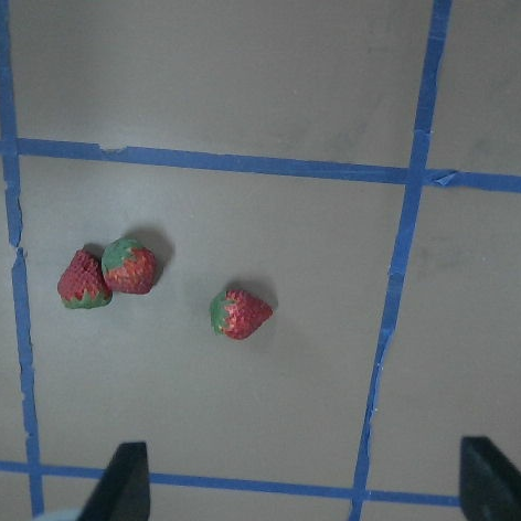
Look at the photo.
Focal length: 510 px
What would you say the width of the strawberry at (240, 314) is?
3.1 cm
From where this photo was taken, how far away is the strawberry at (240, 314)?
30.8 cm
